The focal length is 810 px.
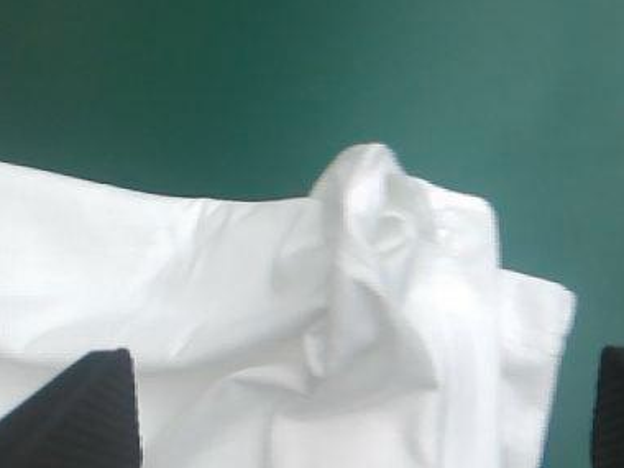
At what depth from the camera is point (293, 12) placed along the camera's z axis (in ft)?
1.088

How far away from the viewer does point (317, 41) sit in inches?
12.88

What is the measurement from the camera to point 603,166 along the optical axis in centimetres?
29.9

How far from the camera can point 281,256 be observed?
0.284 m

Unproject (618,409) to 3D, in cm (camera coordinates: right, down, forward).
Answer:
(4.2, 2.4, 11.1)

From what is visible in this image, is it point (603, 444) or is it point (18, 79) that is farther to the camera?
point (18, 79)

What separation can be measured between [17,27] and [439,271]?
209mm

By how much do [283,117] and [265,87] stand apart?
15 millimetres

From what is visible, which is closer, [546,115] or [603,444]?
[603,444]

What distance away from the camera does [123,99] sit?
33.5 cm

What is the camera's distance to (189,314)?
0.293 m

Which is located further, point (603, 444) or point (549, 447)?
point (549, 447)

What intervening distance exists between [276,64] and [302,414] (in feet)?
0.455

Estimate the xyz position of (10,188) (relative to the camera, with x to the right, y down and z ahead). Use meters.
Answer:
(-0.115, -0.018, 0.316)

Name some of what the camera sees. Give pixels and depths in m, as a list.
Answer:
- T-shirt (386, 265): 0.281 m

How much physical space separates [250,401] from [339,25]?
15.2 cm

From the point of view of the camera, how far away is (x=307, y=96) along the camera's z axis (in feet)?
1.060

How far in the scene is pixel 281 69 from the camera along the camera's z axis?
12.88 inches
